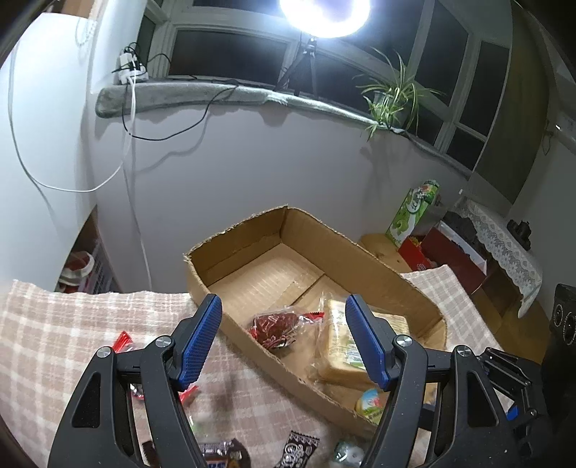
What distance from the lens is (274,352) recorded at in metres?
0.20

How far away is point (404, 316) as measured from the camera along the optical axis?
0.24 m

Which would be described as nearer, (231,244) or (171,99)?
(231,244)

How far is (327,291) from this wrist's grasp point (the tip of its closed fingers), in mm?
160

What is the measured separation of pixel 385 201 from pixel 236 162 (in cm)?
58.5

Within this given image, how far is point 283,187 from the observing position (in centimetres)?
63.0

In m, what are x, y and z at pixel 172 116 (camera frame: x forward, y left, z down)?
(0.412, 0.259, -0.288)

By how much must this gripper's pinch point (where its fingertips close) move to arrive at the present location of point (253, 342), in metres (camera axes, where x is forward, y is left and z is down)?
(0.019, 0.022, 0.041)

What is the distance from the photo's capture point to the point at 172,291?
0.77 meters

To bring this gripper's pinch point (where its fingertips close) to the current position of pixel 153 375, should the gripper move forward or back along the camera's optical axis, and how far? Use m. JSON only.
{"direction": "back", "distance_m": 0.077}

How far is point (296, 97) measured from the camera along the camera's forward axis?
469 mm

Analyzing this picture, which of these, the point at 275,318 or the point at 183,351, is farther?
the point at 275,318

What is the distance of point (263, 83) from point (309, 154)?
0.83m

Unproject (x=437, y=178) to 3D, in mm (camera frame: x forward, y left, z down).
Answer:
(796, -693, -277)

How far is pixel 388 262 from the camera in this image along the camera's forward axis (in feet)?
2.58

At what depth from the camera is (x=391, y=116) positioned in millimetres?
485

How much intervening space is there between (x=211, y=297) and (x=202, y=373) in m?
0.12

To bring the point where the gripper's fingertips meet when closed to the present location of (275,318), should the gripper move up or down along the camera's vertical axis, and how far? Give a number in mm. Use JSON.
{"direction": "down", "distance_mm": 33}

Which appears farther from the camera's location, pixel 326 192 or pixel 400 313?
pixel 326 192

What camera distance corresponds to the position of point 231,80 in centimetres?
96.8

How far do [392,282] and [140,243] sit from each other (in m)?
0.69

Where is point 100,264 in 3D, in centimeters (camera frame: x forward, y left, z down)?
(53.5, 59.6, 8.2)

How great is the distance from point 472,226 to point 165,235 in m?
1.39

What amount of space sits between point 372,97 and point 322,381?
30.26 inches

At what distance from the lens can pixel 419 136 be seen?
1521 millimetres

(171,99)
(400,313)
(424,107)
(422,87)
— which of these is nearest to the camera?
(400,313)

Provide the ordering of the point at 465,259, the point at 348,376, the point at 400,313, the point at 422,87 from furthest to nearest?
the point at 422,87, the point at 465,259, the point at 400,313, the point at 348,376
